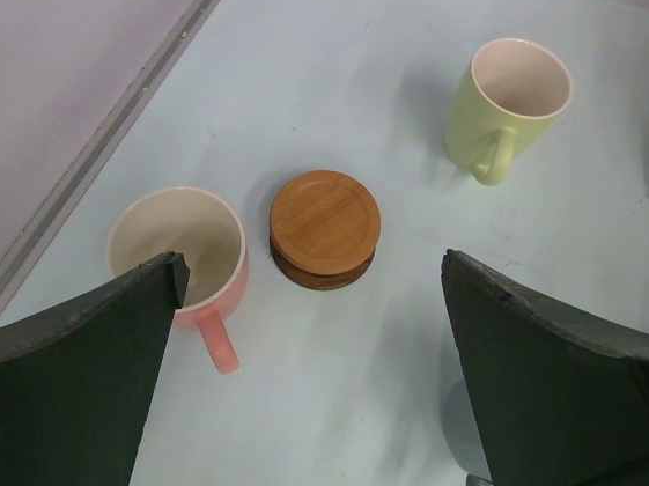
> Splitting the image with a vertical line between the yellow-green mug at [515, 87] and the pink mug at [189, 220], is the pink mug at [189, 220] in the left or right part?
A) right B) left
B
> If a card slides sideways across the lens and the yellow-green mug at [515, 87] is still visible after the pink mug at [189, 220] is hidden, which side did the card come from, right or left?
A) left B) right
A
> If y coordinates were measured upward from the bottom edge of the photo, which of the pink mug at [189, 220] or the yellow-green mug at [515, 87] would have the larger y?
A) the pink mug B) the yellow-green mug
B
